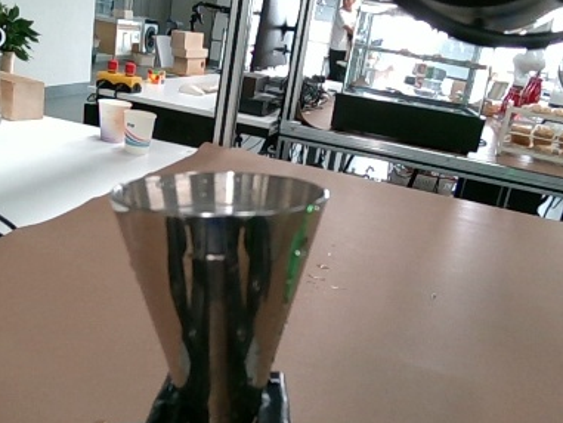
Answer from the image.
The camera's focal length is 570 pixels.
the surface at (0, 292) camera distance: 56 centimeters.
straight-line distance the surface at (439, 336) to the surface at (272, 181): 55 centimeters.
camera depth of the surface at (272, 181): 14 centimeters.
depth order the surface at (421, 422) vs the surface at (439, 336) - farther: The surface at (439, 336).
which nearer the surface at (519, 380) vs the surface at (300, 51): The surface at (519, 380).
